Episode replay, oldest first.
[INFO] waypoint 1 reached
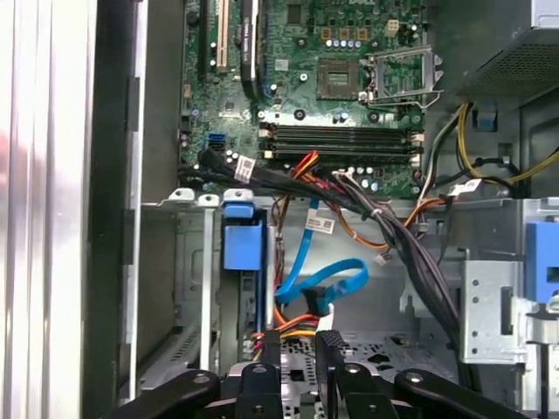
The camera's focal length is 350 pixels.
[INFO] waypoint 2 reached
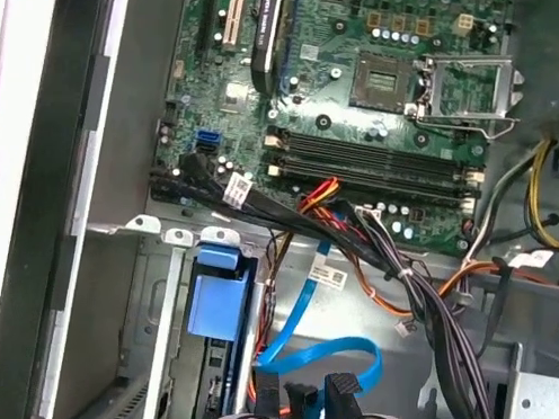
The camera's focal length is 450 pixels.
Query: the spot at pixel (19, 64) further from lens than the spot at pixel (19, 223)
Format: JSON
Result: {"answer": true}
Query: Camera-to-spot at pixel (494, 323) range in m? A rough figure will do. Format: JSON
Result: {"answer_m": 0.26}
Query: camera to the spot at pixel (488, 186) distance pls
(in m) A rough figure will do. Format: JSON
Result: {"answer_m": 0.34}
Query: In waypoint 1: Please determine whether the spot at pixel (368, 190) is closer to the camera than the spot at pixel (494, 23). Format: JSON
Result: {"answer": false}
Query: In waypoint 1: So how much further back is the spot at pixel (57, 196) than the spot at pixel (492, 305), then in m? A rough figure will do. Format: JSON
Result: {"answer_m": 0.17}
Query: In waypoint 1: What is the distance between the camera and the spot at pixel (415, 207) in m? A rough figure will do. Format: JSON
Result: {"answer_m": 0.34}
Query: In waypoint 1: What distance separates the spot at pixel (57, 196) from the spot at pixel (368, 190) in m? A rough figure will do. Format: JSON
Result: {"answer_m": 0.33}
